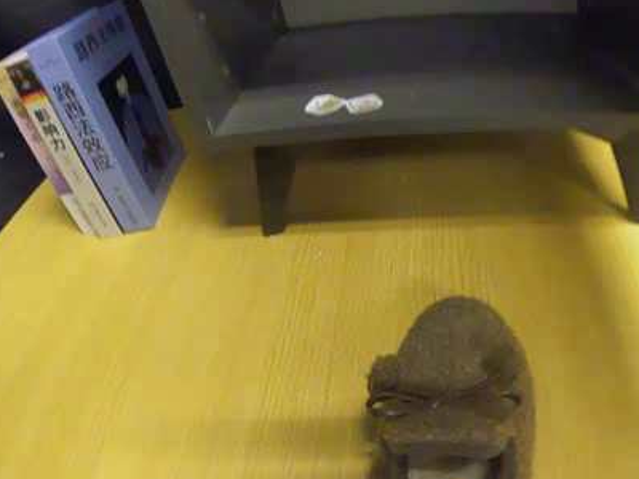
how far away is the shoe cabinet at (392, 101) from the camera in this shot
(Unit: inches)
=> Its depth is about 13.9 in.
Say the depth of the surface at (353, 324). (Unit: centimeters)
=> Estimated at 35.9 cm.
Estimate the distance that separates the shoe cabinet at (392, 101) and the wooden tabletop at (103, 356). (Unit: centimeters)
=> It's about 30.9 cm.
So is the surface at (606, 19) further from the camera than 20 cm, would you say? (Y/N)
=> Y
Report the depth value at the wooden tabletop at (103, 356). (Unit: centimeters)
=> I'd say 37.7 cm.
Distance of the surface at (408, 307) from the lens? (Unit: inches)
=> Approximately 14.3 in.
